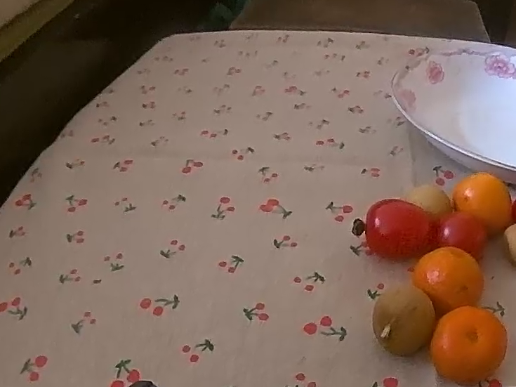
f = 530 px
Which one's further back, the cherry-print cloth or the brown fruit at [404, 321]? The cherry-print cloth.
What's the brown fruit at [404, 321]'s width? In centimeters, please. 2.8 cm.
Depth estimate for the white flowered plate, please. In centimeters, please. 37.7 cm.
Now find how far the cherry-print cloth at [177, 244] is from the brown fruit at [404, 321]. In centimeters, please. 13.0 cm.
